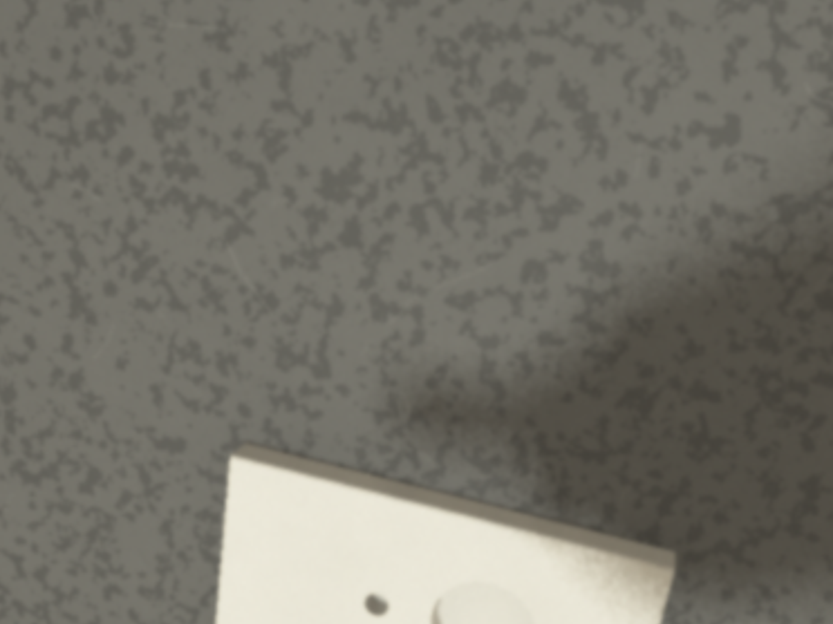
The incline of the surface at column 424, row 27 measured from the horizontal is 0°.
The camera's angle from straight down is 21°.
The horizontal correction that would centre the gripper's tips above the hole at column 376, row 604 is 5 centimeters.
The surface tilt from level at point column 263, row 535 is 0°.
